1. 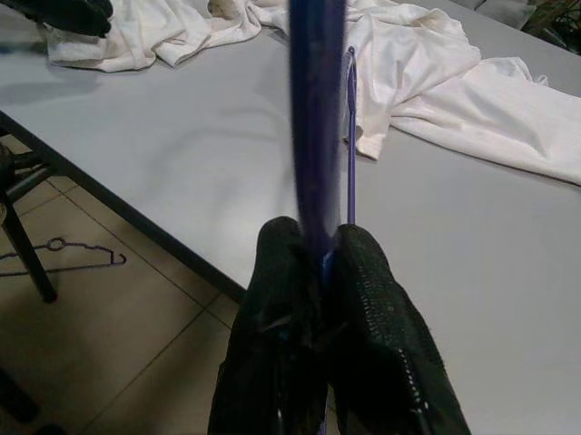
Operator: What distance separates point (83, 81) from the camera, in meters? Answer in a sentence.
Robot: From the lens, point (83, 81) is about 0.264 metres away.
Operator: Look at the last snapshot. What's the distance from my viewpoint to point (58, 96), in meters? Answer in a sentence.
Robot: The distance from the camera to point (58, 96) comes out to 0.247 metres.
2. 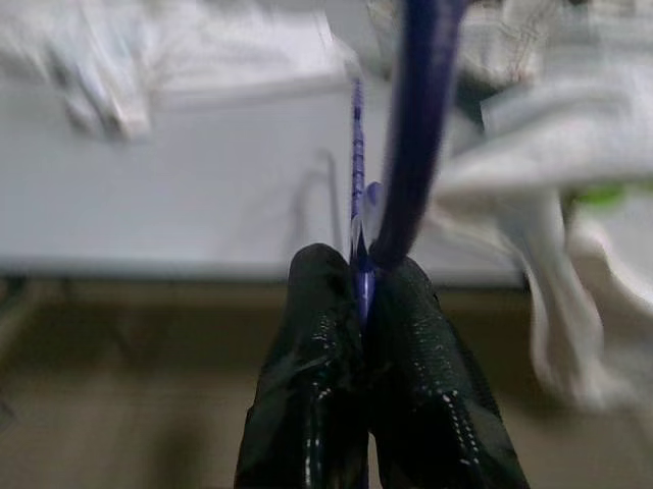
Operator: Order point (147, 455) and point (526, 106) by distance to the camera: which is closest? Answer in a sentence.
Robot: For point (147, 455) versus point (526, 106), closer to the camera is point (526, 106).
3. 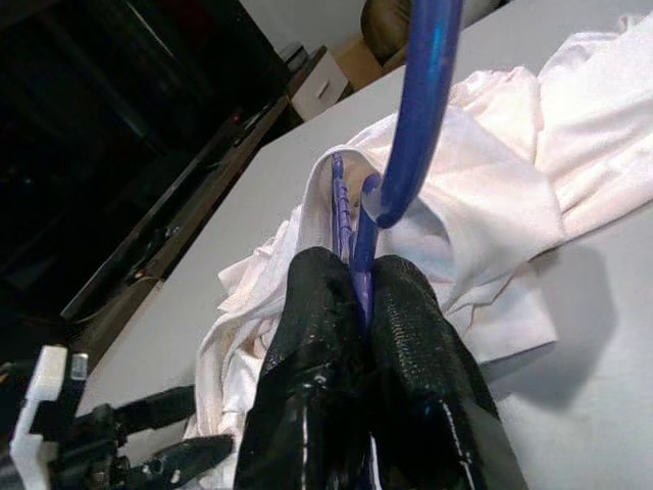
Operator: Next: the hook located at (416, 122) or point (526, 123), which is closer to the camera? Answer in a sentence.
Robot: When the hook located at (416, 122) and point (526, 123) are compared by distance to the camera, the closer is the hook located at (416, 122).
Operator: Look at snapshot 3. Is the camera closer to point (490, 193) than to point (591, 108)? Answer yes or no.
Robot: Yes
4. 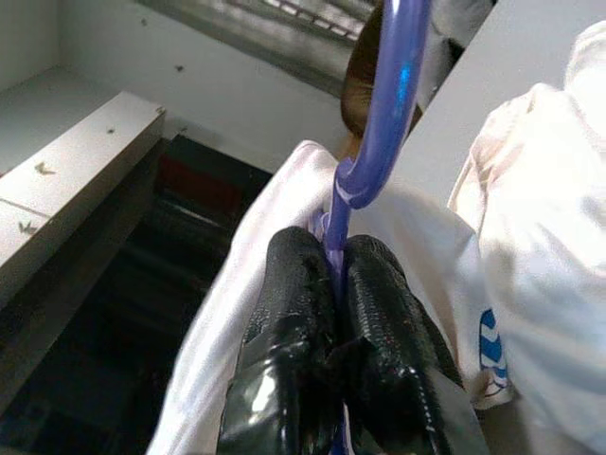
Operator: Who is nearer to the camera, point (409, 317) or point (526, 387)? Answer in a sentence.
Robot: Looking at point (409, 317) and point (526, 387), the camera sits closer to point (409, 317).
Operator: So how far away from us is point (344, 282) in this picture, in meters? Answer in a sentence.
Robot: The distance from the camera to point (344, 282) is 0.077 metres.
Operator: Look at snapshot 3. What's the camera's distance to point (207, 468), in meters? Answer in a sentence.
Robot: The z-distance from the camera to point (207, 468) is 0.280 metres.
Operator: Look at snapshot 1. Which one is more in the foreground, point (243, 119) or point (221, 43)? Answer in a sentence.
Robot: From the camera's viewpoint, the closer of point (243, 119) and point (221, 43) is point (243, 119).
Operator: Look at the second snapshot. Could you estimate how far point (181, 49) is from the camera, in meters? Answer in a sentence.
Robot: Seen from the camera, point (181, 49) lies at a depth of 0.419 metres.
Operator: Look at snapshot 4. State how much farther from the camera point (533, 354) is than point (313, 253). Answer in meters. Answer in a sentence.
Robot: The front-to-back separation from point (313, 253) back to point (533, 354) is 0.107 metres.
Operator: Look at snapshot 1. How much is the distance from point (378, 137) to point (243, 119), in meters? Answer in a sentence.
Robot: The direct distance between point (378, 137) and point (243, 119) works out to 0.102 metres.
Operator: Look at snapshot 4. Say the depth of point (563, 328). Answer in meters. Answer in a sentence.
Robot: By my estimate, point (563, 328) is 0.181 metres from the camera.
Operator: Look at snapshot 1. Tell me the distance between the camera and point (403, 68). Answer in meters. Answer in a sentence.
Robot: Point (403, 68) appears at a camera distance of 0.301 metres.
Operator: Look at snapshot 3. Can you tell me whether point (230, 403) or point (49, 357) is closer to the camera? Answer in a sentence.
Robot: Comparing how far point (230, 403) and point (49, 357) are from the camera, the nearer is point (49, 357).
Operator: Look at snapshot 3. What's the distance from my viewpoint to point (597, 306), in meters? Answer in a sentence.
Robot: Relative to the camera, point (597, 306) sits at a depth of 0.203 metres.
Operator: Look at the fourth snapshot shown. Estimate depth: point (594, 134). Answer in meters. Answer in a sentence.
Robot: Point (594, 134) is at a depth of 0.231 metres.
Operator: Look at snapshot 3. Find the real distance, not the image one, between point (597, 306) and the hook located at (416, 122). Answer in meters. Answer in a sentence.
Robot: The real-world distance between point (597, 306) and the hook located at (416, 122) is approximately 0.201 metres.
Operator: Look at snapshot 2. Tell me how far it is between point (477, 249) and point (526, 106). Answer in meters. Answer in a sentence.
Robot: The distance from point (477, 249) to point (526, 106) is 0.109 metres.
